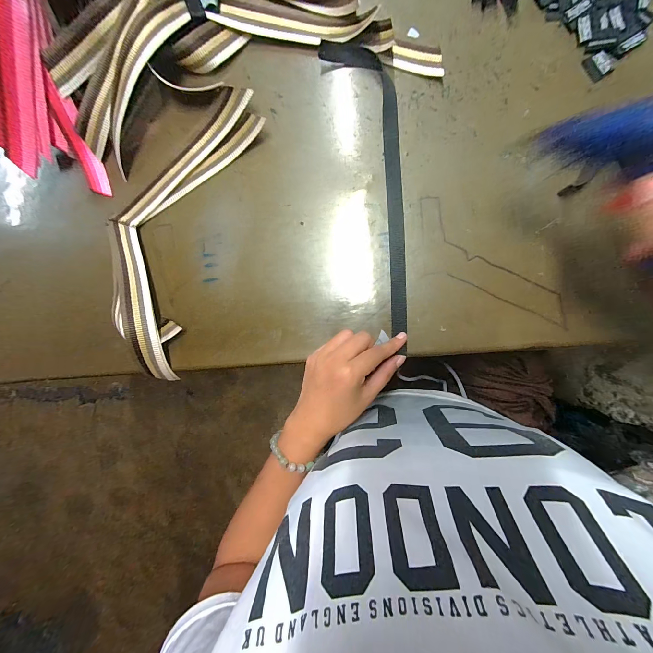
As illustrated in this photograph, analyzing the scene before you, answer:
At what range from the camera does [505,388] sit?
1.373 feet

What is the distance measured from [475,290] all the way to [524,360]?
0.663ft

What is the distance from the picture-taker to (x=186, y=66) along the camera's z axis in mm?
305

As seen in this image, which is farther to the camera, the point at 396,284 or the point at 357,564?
the point at 396,284

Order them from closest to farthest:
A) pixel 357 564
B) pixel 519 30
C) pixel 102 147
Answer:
pixel 357 564 < pixel 519 30 < pixel 102 147

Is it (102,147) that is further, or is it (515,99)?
(102,147)

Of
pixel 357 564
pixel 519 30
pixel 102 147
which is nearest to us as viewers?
pixel 357 564

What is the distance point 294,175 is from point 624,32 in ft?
1.12

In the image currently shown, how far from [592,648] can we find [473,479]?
0.08 metres

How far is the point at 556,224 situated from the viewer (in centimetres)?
27.7

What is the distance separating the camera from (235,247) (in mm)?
324

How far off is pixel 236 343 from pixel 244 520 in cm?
19.7

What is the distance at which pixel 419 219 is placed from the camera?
0.30 metres

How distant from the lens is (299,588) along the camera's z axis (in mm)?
163

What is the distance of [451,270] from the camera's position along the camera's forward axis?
295 millimetres

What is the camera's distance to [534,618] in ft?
0.42

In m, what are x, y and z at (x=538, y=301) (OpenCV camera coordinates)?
(0.217, -0.025, 0.284)

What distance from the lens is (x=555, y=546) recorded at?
152mm

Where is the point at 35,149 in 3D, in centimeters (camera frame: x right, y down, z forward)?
(-32.1, -19.6, 30.7)

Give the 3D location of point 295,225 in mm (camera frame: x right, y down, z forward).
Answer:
(-35, -113, 311)

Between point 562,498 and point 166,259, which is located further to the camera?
point 166,259

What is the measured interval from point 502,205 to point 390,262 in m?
0.13

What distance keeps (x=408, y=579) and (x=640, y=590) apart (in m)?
0.11
